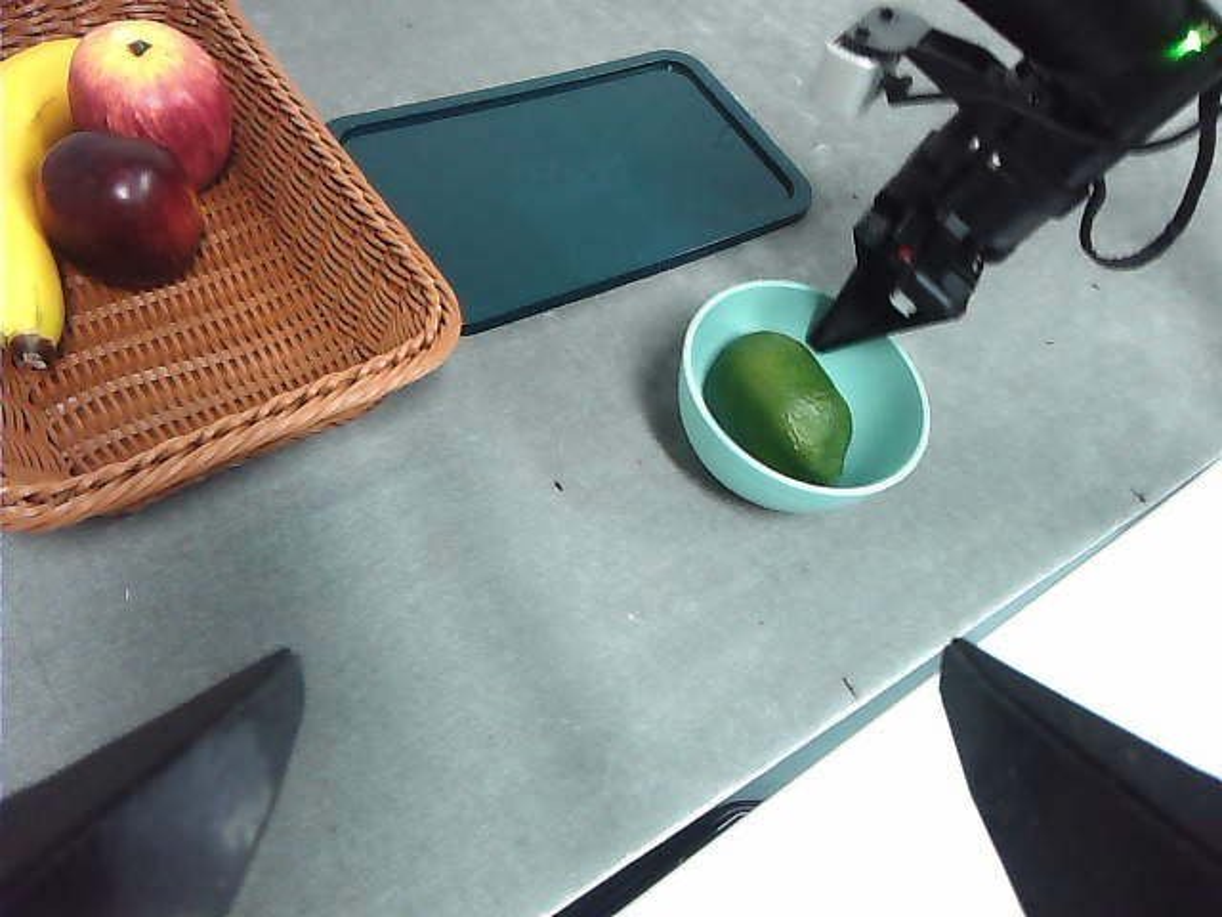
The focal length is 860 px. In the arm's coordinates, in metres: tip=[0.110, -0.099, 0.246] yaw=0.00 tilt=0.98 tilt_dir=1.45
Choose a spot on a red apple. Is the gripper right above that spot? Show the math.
Red apple: pixel (149, 98)
Where the gripper would land: (515, 912)
Gap right in the picture ~ -0.189 m
Gap up in the picture ~ 0.308 m
Picture right, in the arm's axes = (cos(yaw), sin(yaw)) = (cos(0.00), sin(0.00)) = (1.000, 0.000)
Picture up, in the arm's axes = (-sin(yaw), cos(yaw)) = (0.000, 1.000)
Move = gap right * picture right + gap up * picture up = -0.189 * (1.000, 0.000) + 0.308 * (0.000, 1.000) = (-0.189, 0.308) m
Goal = tip + move = (0.110, -0.099) + (-0.189, 0.308) = (-0.079, 0.209) m
Length of the move = sqrt((-0.189)**2 + 0.308**2) = 0.361 m
Lined up (within 0.02 m)? 0.361 >= 0.02, so no
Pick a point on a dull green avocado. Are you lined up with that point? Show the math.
Dull green avocado: pixel (779, 405)
Where the gripper would land: (515, 912)
Gap right in the picture ~ 0.105 m
Gap up in the picture ~ 0.205 m
Picture right, in the arm's axes = (cos(yaw), sin(yaw)) = (cos(0.00), sin(0.00)) = (1.000, 0.000)
Picture up, in the arm's axes = (-sin(yaw), cos(yaw)) = (0.000, 1.000)
Move = gap right * picture right + gap up * picture up = 0.105 * (1.000, 0.000) + 0.205 * (0.000, 1.000) = (0.105, 0.205) m
Goal = tip + move = (0.110, -0.099) + (0.105, 0.205) = (0.215, 0.106) m
Length of the move = sqrt(0.105**2 + 0.205**2) = 0.230 m
Lined up (within 0.02 m)? 0.230 >= 0.02, so no
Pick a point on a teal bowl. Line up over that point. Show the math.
Teal bowl: pixel (894, 449)
Where the gripper would land: (515, 912)
Gap right in the picture ~ 0.161 m
Gap up in the picture ~ 0.191 m
Picture right, in the arm's axes = (cos(yaw), sin(yaw)) = (cos(0.00), sin(0.00)) = (1.000, 0.000)
Picture up, in the arm's axes = (-sin(yaw), cos(yaw)) = (0.000, 1.000)
Move = gap right * picture right + gap up * picture up = 0.161 * (1.000, 0.000) + 0.191 * (0.000, 1.000) = (0.161, 0.191) m
Goal = tip + move = (0.110, -0.099) + (0.161, 0.191) = (0.271, 0.092) m
Length of the move = sqrt(0.161**2 + 0.191**2) = 0.250 m
Lined up to begin with (within 0.02 m)? 0.250 >= 0.02, so no
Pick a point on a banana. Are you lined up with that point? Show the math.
Banana: pixel (21, 211)
Where the gripper would land: (515, 912)
Gap right in the picture ~ -0.231 m
Gap up in the picture ~ 0.253 m
Picture right, in the arm's axes = (cos(yaw), sin(yaw)) = (cos(0.00), sin(0.00)) = (1.000, 0.000)
Picture up, in the arm's axes = (-sin(yaw), cos(yaw)) = (0.000, 1.000)
Move = gap right * picture right + gap up * picture up = -0.231 * (1.000, 0.000) + 0.253 * (0.000, 1.000) = (-0.231, 0.253) m
Goal = tip + move = (0.110, -0.099) + (-0.231, 0.253) = (-0.121, 0.154) m
Length of the move = sqrt((-0.231)**2 + 0.253**2) = 0.343 m
Lined up (within 0.02 m)? 0.343 >= 0.02, so no
